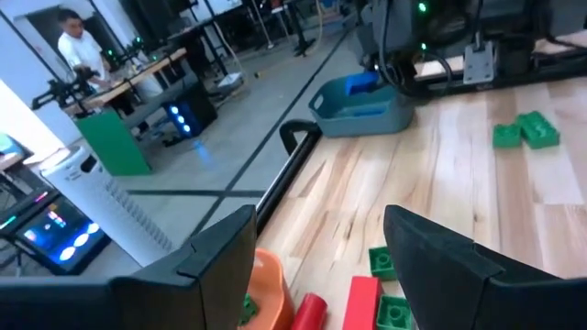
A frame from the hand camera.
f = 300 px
Question: Is the block at (365, 292) leftwards compared to the claw?
Answer: no

Question: Gripper vs the block at (365, 292) in the camera picture: move up or move down to point straight at it?
Answer: down

Question: Does the TCP fall short of the block at (365, 292) after 30cm along its heading?
Answer: no

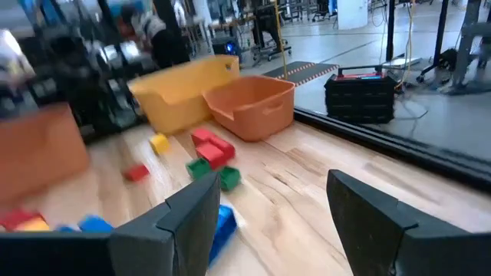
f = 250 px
Question: Is the green block at (198, 167) leftwards compared to the claw?
Answer: yes

Question: Gripper vs the slanted blue block at (93, 223) in the camera picture: move up or move down to point straight at it?
Answer: down

Question: Does the TCP fall short of the red block at (136, 172) after 20cm along its heading?
Answer: yes

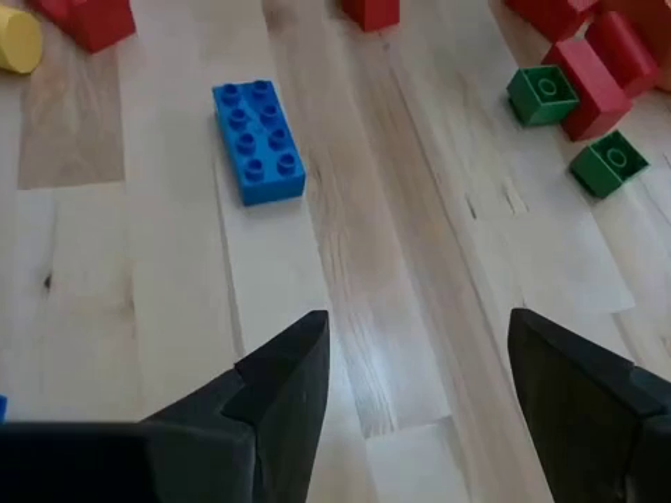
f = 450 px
Question: Is the red block at (604, 106) leftwards compared to the claw?
Answer: no

Question: Gripper vs the green block at (541, 91) in the camera picture: move up or move down to point straight at it?
Answer: up

Question: Does the TCP fall short of the red block at (604, 106) after 11cm along its heading?
Answer: yes

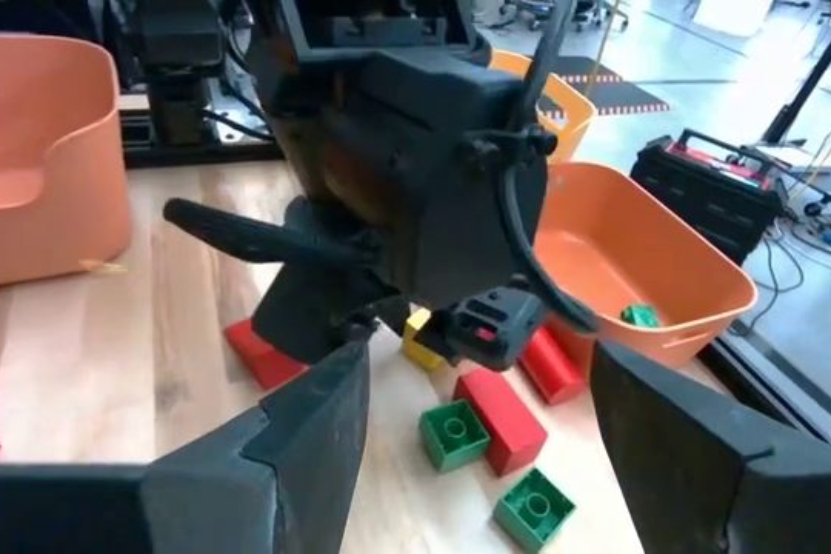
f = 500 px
Question: Is the orange bin at (624, 254) leftwards compared to the claw?
Answer: no

Question: Gripper vs the green block at (451, 430) in the camera picture: move up or move down to point straight at it?
Answer: down

Question: Does the TCP fall short of the red block at (517, 431) after 9cm along its heading?
Answer: yes

